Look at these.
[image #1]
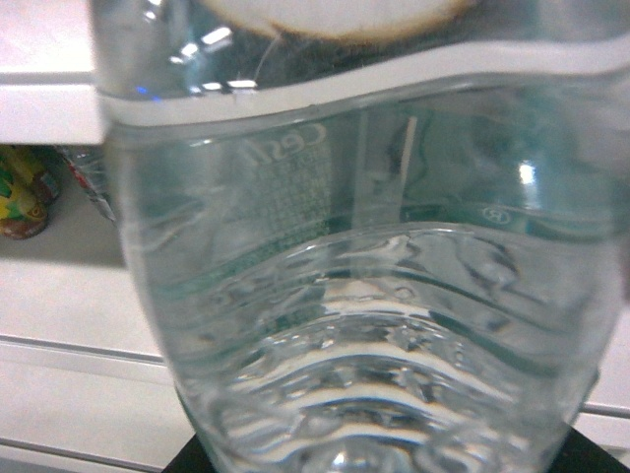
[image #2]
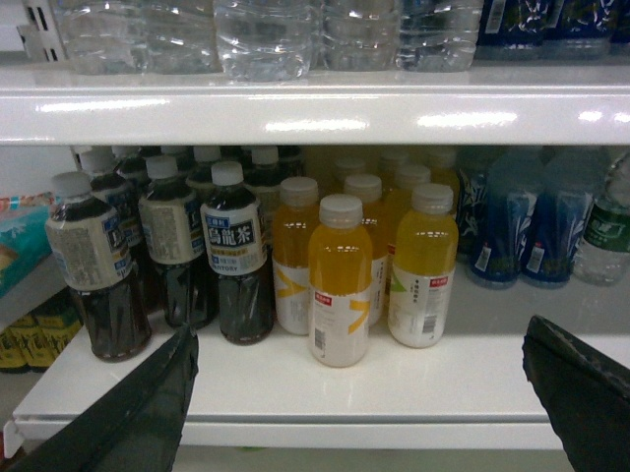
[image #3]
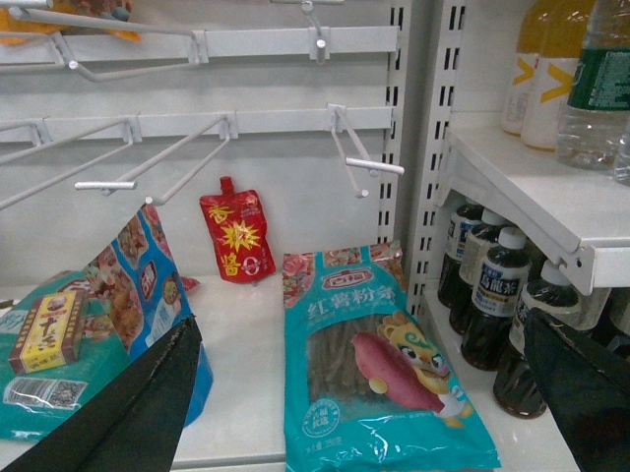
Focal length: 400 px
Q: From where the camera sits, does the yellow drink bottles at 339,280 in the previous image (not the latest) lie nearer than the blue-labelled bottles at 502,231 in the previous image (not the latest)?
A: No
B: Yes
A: B
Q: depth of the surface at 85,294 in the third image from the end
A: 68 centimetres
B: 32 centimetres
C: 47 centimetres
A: C
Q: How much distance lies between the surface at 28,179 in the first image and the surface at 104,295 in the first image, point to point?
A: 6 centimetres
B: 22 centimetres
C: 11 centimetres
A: B
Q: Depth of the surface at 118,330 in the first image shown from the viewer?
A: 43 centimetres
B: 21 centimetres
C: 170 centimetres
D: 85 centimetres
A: A
